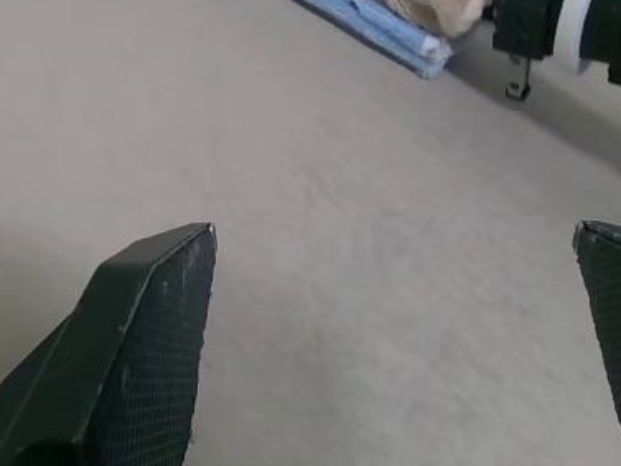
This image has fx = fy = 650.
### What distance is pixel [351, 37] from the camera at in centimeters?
36.5 centimetres.

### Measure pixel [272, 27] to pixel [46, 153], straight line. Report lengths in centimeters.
16.3 centimetres.

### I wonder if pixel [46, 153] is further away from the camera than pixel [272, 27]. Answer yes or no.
No.

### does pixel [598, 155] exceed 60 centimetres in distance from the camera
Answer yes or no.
No.

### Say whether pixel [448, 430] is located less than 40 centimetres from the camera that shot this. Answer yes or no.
Yes.

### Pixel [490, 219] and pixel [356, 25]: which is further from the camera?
Pixel [356, 25].

